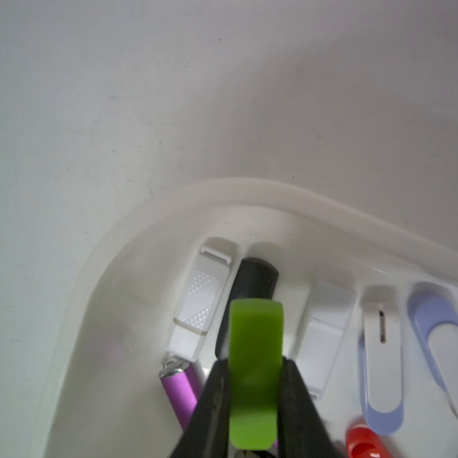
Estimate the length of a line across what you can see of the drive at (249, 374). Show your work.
Physical size ≈ 1.7 cm
Opposite edges: (230, 374), (281, 374)
Apparent size = 281 - 230 = 51 px
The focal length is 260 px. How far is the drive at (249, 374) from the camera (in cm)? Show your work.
Depth = focal length * physical size / apparent size = 260 * 1.7 / 51 = 8.7 cm
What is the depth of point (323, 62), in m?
0.111
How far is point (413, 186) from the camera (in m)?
0.115
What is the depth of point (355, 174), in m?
0.116
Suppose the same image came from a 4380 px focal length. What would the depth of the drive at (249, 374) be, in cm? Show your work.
Depth = focal length * physical size / apparent size = 4380 * 1.7 / 51 = 146.0 cm
